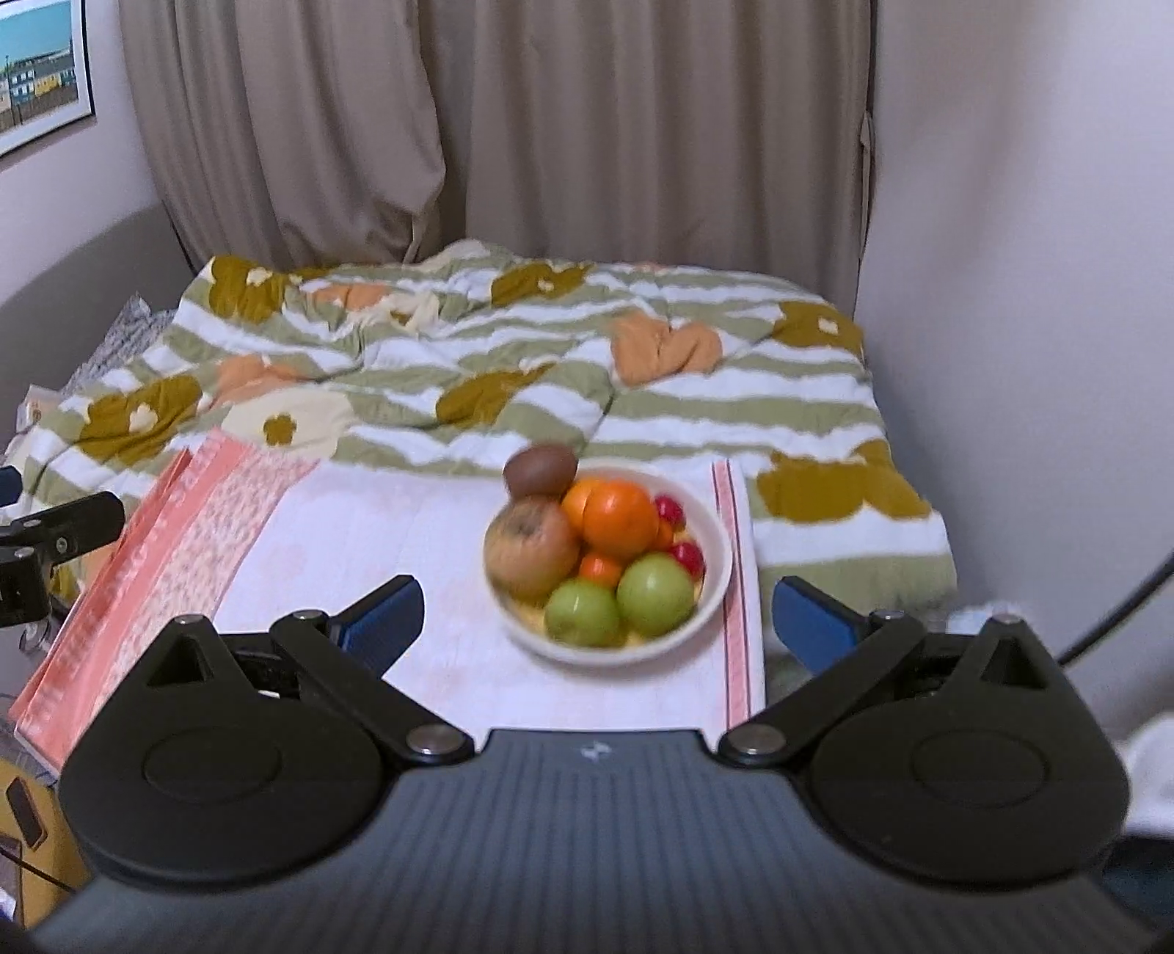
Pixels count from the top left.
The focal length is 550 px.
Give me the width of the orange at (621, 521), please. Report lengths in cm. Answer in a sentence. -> From the image, the width of the orange at (621, 521) is estimated at 5.8 centimetres.
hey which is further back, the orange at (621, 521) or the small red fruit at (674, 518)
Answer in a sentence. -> Of the pair the orange at (621, 521) and the small red fruit at (674, 518), the one farther out is the small red fruit.
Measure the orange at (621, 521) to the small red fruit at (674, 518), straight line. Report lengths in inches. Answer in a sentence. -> distance from the orange at (621, 521) to the small red fruit at (674, 518) is roughly 3.3 inches
